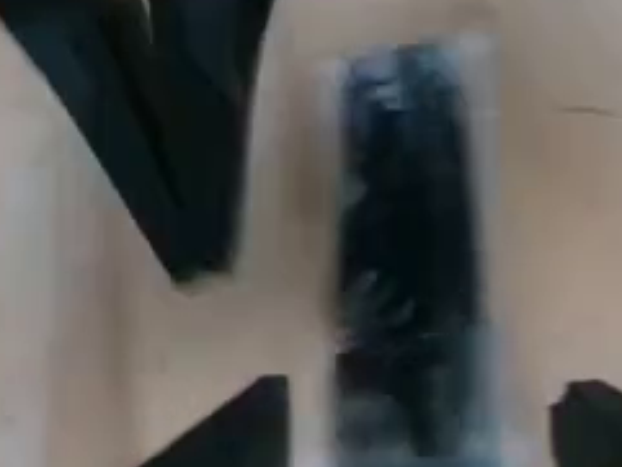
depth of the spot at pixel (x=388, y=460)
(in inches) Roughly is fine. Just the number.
6
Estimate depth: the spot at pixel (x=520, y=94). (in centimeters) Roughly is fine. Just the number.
18
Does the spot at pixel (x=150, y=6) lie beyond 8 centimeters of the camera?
Yes
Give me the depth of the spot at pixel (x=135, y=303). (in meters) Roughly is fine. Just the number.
0.18
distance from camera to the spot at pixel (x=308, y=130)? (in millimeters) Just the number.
195
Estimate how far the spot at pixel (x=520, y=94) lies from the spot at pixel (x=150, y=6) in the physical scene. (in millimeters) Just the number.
83
